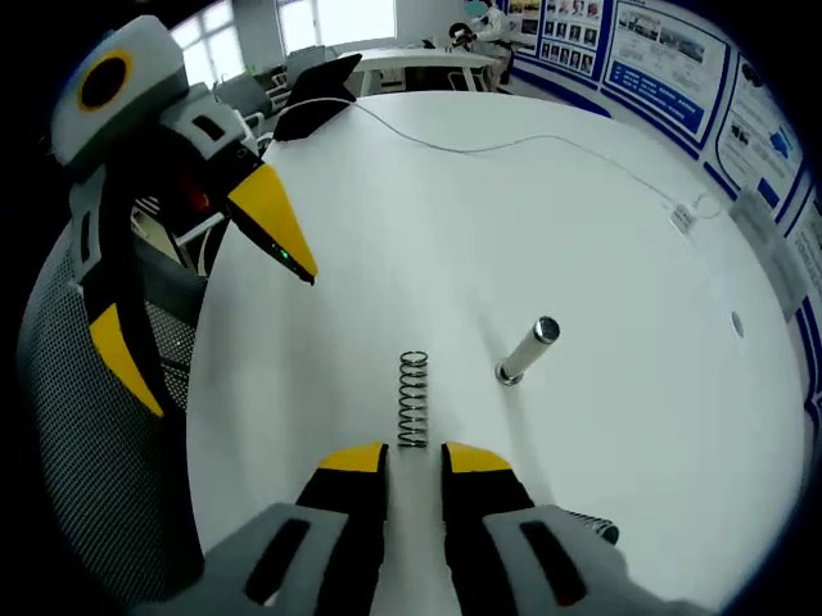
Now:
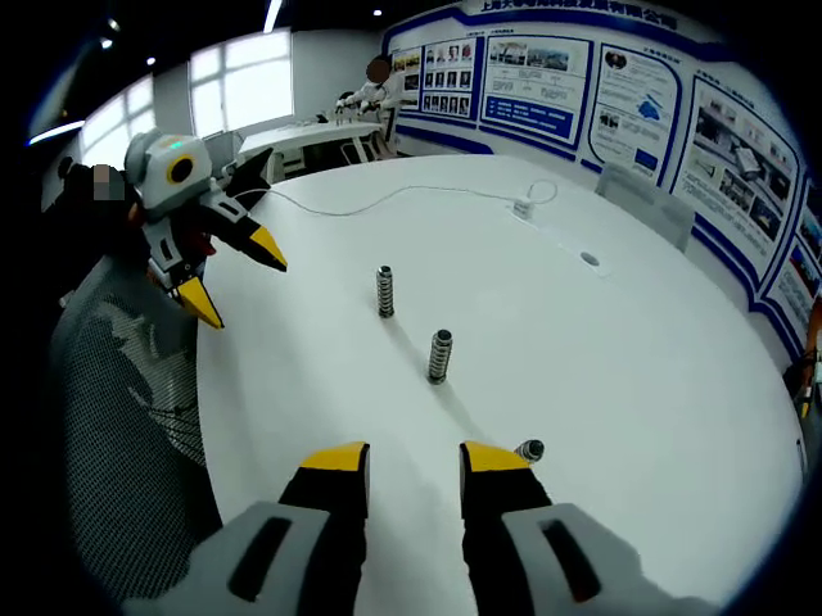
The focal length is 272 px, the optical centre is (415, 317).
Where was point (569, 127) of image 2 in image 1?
[698, 123]
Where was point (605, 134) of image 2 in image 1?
[734, 145]
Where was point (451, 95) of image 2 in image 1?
[573, 49]
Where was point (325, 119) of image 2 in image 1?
[432, 45]
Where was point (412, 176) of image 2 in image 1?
[548, 123]
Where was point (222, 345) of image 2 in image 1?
[228, 358]
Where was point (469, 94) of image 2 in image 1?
[593, 53]
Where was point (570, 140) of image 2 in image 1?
[697, 137]
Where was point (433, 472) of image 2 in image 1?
out of view
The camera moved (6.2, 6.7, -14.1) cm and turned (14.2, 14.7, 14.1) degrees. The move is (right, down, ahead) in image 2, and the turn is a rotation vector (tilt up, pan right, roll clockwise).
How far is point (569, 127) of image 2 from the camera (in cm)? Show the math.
Same point in image 1: (698, 123)
Lens distortion: too large to triangulate
Depth: about 149.7 cm
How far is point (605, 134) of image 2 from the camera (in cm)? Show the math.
Same point in image 1: (734, 145)
Lens distortion: too large to triangulate
Depth: about 127.2 cm
